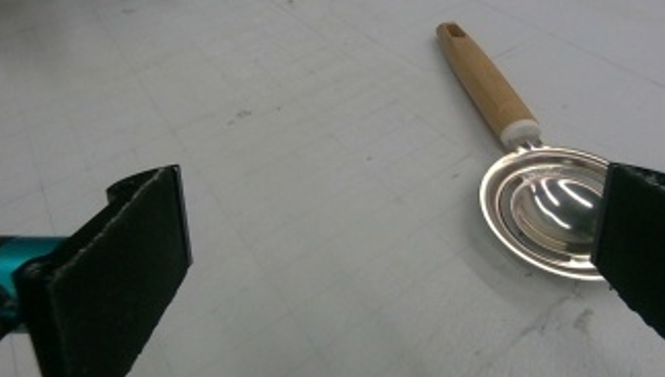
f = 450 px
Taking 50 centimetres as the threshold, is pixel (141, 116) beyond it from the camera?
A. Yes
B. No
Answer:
B
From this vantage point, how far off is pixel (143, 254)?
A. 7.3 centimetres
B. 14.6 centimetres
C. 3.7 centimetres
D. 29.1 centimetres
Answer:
A
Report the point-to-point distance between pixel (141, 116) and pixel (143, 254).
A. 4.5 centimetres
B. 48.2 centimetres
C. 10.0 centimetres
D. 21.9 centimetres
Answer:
D
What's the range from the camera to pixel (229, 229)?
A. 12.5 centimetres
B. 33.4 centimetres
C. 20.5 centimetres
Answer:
C
